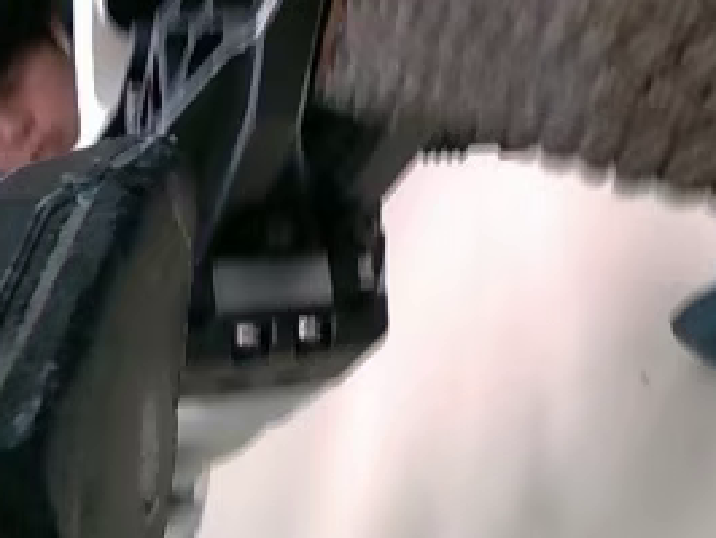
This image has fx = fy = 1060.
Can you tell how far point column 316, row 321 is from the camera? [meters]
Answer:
0.170
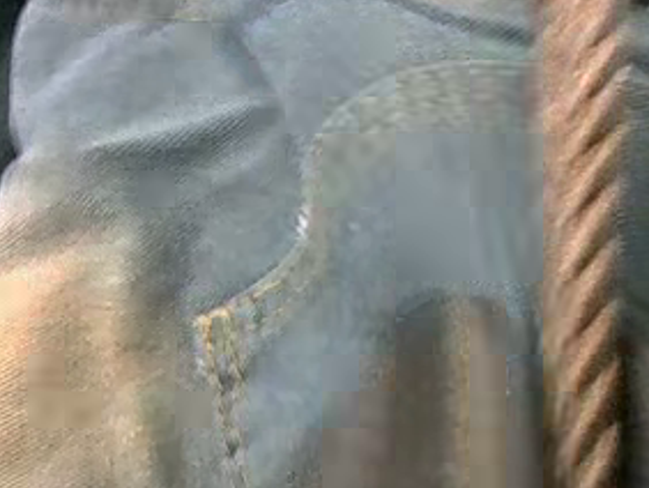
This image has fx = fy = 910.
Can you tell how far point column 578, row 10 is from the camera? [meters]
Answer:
0.075
